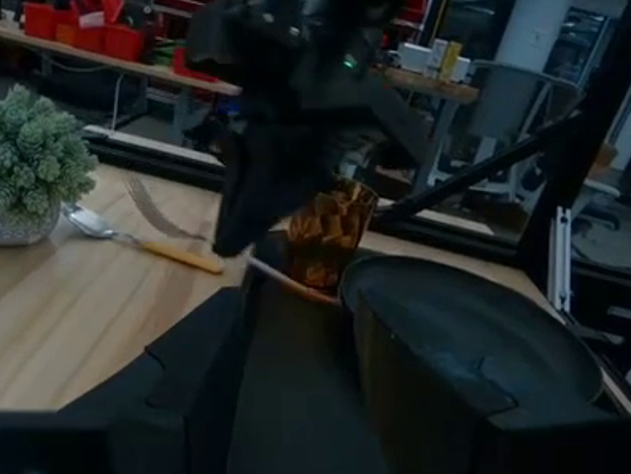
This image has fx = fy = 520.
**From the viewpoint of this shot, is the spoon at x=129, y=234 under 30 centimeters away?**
Nope.

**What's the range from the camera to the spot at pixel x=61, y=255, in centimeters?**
49.1

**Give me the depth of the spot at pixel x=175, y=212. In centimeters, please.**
66.0

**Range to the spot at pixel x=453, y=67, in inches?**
84.4

